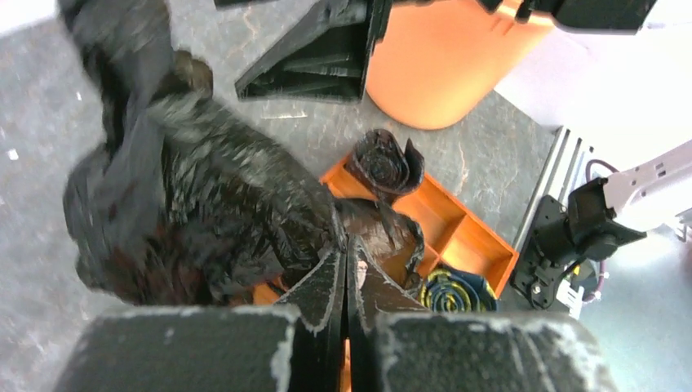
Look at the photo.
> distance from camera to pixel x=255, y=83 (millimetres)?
215 millimetres.
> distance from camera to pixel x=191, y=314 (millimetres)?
33 millimetres.
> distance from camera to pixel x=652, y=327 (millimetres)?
554 millimetres.
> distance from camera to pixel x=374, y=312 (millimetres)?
71 millimetres.
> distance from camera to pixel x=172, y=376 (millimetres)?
30 millimetres.
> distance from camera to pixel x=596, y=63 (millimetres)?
615 millimetres.
